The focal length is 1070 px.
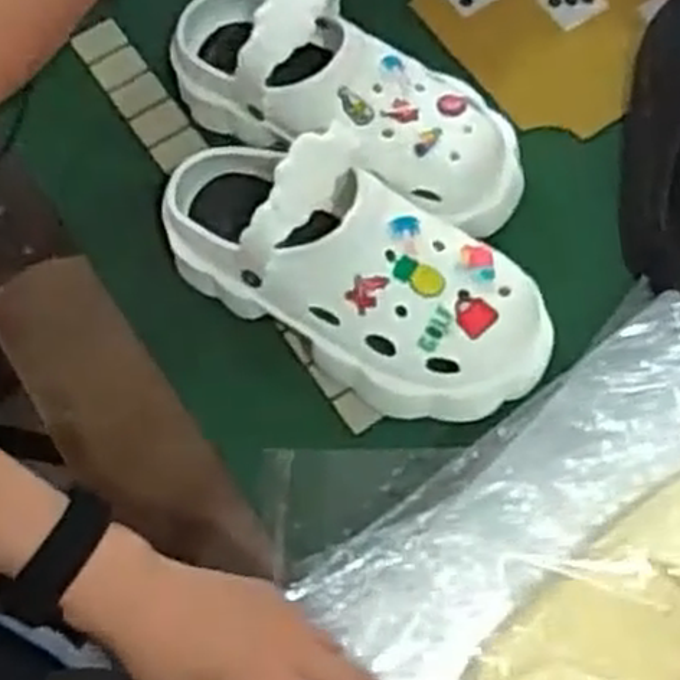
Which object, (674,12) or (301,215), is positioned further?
(674,12)

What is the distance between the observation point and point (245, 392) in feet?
2.447

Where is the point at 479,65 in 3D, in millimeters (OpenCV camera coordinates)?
(109, -215, 844)

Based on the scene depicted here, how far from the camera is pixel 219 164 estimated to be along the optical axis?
0.718m

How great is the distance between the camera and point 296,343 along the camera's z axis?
2.414ft

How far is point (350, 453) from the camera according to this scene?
0.708m

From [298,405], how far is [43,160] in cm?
26.4

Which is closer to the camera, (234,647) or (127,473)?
(234,647)

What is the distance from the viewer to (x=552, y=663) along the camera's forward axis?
60.6 centimetres

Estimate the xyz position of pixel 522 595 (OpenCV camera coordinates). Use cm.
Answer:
(10.5, 14.7, 61.4)

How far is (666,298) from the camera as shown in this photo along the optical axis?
2.220ft

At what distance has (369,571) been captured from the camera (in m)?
0.639

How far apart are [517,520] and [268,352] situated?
213 millimetres

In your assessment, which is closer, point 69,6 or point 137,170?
point 69,6

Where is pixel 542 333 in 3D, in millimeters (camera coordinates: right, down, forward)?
(129, -4, 681)

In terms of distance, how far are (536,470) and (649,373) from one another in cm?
9.2

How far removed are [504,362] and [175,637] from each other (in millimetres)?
291

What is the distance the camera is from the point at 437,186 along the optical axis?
2.334 feet

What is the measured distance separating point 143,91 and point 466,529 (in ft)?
1.368

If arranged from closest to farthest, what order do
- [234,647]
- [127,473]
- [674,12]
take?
[234,647] < [127,473] < [674,12]

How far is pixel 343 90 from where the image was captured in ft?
2.329

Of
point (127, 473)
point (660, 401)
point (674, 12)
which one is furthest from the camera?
point (674, 12)

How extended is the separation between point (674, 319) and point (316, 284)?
0.732 ft
